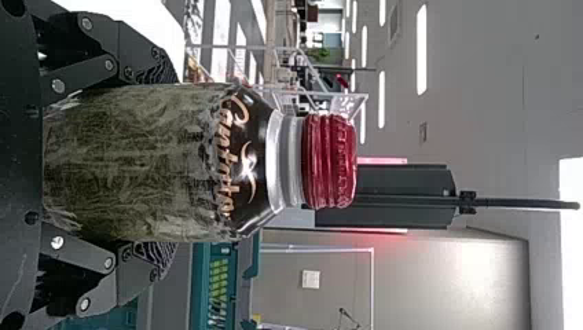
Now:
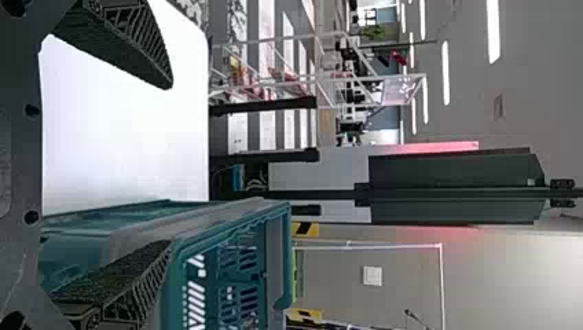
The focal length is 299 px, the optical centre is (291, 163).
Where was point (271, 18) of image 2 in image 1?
[226, 26]
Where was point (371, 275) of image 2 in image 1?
[310, 279]
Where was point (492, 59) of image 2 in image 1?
[420, 92]
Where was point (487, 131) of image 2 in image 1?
[413, 153]
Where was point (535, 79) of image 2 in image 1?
[452, 111]
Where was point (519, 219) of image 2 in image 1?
[436, 224]
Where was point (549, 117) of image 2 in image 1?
[461, 144]
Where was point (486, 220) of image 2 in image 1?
[411, 224]
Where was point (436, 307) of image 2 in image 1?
[366, 307]
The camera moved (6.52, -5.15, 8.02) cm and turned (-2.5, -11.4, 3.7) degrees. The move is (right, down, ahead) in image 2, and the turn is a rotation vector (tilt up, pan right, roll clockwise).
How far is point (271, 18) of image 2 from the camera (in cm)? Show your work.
Same point in image 1: (226, 26)
Lens distortion: small
Without the rotation = (226, 26) rotated by (2.5, 11.4, -3.7) degrees = (277, 16)
Shift in x = 277 − 271 = 6 px, too small to triangulate
Depth by eye ≈ 376.8 cm
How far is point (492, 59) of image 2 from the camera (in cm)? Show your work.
Same point in image 1: (420, 92)
Lens distortion: small
Without the rotation = (420, 92) rotated by (2.5, 11.4, -3.7) degrees = (494, 57)
Shift in x = 494 − 492 = 2 px, too small to triangulate
Depth by eye ≈ 374.8 cm
